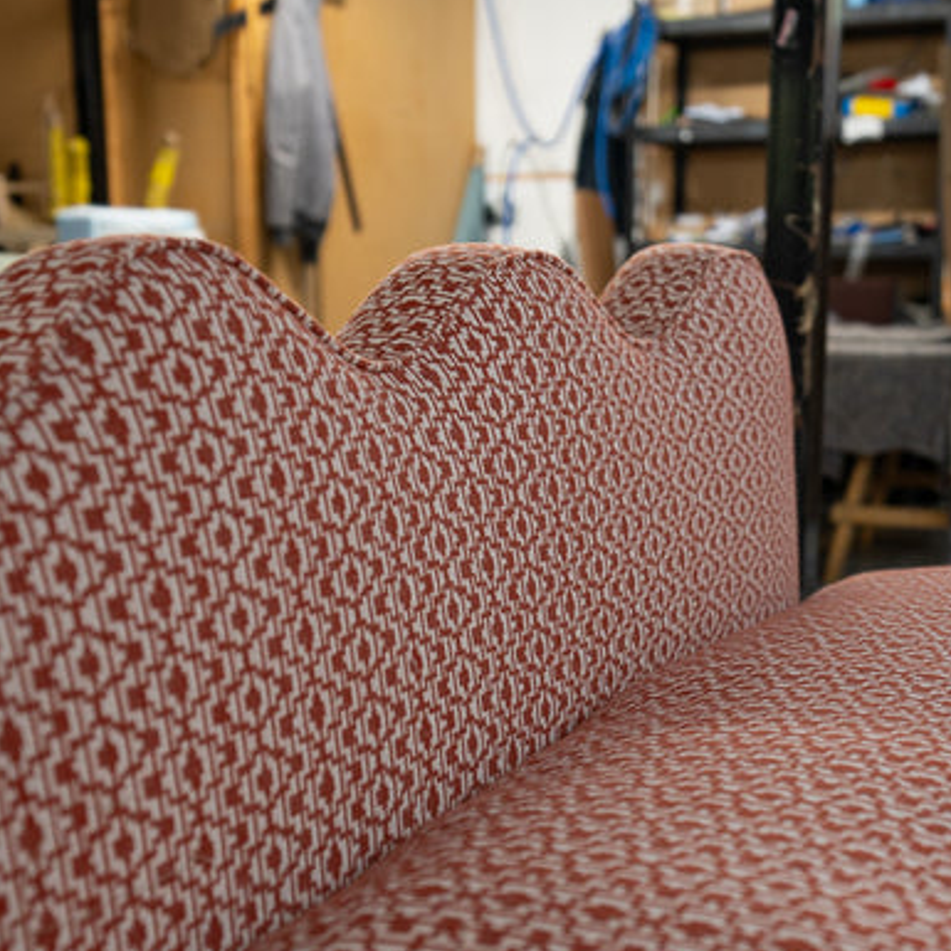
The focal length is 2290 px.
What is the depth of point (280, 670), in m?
2.306
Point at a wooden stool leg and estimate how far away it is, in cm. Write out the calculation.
Pixel: (846, 519)
Edge pixels: (828, 584), (865, 458)
Apparent size = √((865 − 828)² + (584 − 458)²) = 131 px
Physical size ≈ 27.7 cm
Depth = focal length × physical size ÷ apparent size = 2290 × 27.7 ÷ 131 = 484.2 cm
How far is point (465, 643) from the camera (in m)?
2.415
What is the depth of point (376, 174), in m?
6.370
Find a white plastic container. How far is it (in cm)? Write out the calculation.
Pixel: (122, 221)
Edge pixels: (55, 221), (201, 226)
Apparent size = √((201 − 55)² + (226 − 221)²) = 146 px
Physical size ≈ 26.3 cm
Depth = focal length × physical size ÷ apparent size = 2290 × 26.3 ÷ 146 = 412.5 cm
